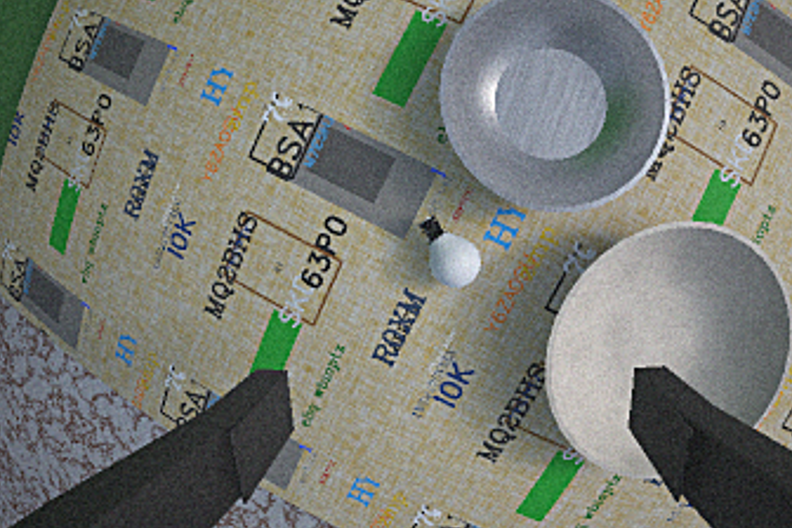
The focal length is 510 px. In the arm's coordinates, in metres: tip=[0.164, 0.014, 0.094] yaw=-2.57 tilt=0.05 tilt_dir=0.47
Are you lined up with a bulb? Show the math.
Bulb: at (451, 255)
Going straight down, the gripper lands at: (472, 294)
Gap right in the image ≈ -0.011 m
Gap up in the image ≈ 0.026 m
Image right, in the arm's axes = (cos(yaw), sin(yaw)) = (cos(-2.57), sin(-2.57)) = (-0.841, -0.541)
Image up, in the arm's axes = (-sin(yaw), cos(yaw)) = (0.541, -0.841)
Move = gap right × image right + gap up × image up = -0.011 × (-0.841, -0.541) + 0.026 × (0.541, -0.841) = (0.023, -0.016) m
New position = tip + move = (0.164, 0.014) + (0.023, -0.016) = (0.187, -0.002) m
Distance to move = √(0.023² + (-0.016)²) = 0.028 m
Lined up (within 0.02 m)? 0.028 ≥ 0.02, so no
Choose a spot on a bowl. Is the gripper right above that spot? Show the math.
Bowl: at (670, 319)
Going straight down, the gripper lands at: (472, 294)
Gap right in the image ≈ 0.115 m
Gap up in the image ≈ -0.015 m
Image right, in the arm's axes = (cos(yaw), sin(yaw)) = (cos(-2.57), sin(-2.57)) = (-0.841, -0.541)
Image up, in the arm's axes = (-sin(yaw), cos(yaw)) = (0.541, -0.841)
Move = gap right × image right + gap up × image up = 0.115 × (-0.841, -0.541) + (-0.015) × (0.541, -0.841) = (-0.105, -0.050) m
New position = tip + move = (0.164, 0.014) + (-0.105, -0.050) = (0.059, -0.036) m
Distance to move = √((-0.105)² + (-0.050)²) = 0.116 m
Lined up (within 0.02 m)? 0.116 ≥ 0.02, so no
